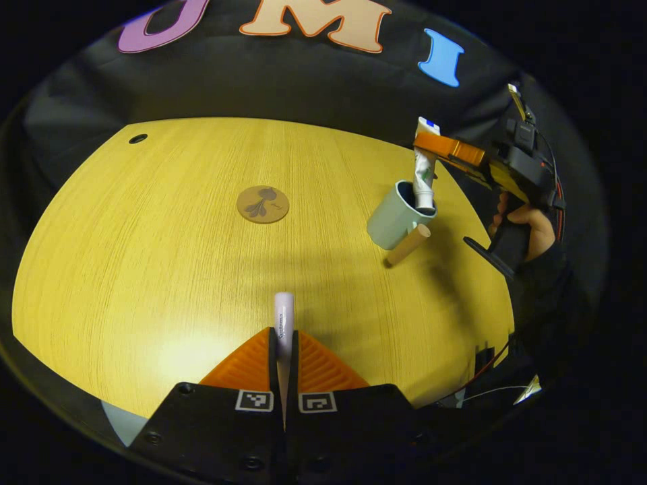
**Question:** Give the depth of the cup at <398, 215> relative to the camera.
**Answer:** 31 centimeters

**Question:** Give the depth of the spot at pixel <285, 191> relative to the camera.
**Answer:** 37 centimeters

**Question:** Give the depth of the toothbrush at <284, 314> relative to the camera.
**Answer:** 14 centimeters

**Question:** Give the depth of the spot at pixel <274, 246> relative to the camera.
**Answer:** 30 centimeters

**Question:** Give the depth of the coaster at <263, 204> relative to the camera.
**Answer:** 33 centimeters

